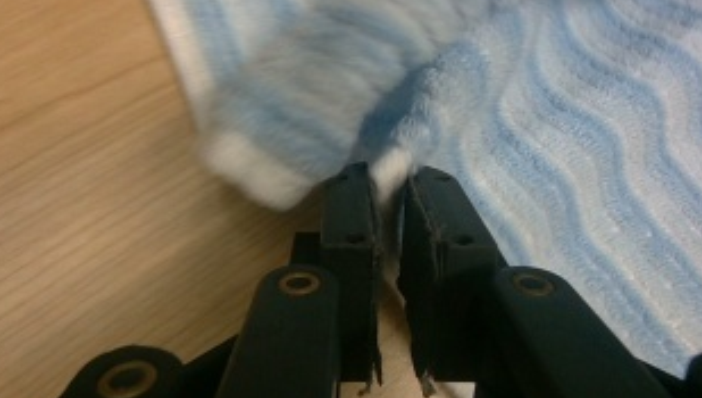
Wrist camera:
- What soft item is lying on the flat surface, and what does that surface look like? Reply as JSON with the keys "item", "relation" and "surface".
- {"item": "striped towel", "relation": "on", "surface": "light brown wooden surface"}
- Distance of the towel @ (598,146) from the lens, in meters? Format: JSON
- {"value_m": 0.128}
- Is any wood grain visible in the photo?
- Yes, on the left
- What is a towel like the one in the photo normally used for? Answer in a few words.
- Drying or wiping things
